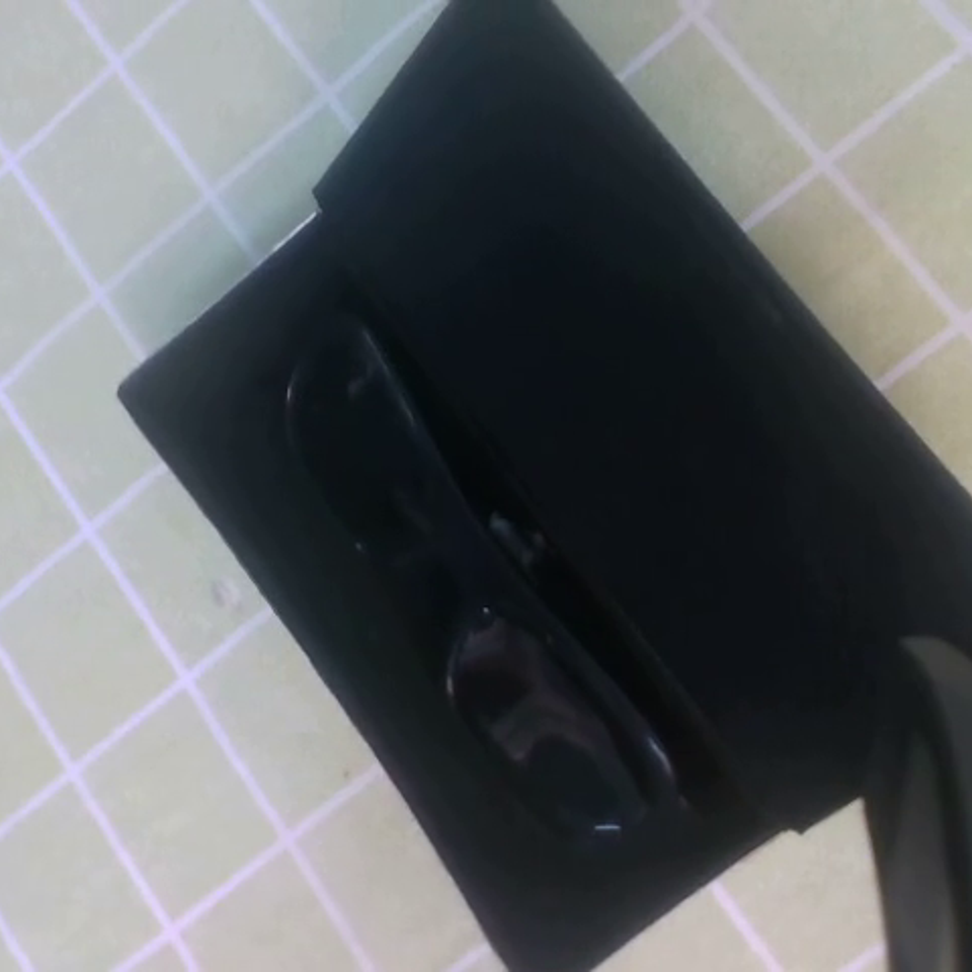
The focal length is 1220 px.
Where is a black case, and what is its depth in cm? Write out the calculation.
Pixel: (717, 470)
Endpoints: (309, 225), (815, 820)
Span in pixels = √((815 - 309)² + (820 - 225)²) = 781 px
True span ≈ 16.8 cm
Depth = focal length × true span / span in pixels = 1220 × 16.8 / 781 = 26.2 cm
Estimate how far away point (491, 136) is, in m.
0.258
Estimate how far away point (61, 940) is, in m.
0.316
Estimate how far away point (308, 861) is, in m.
0.301
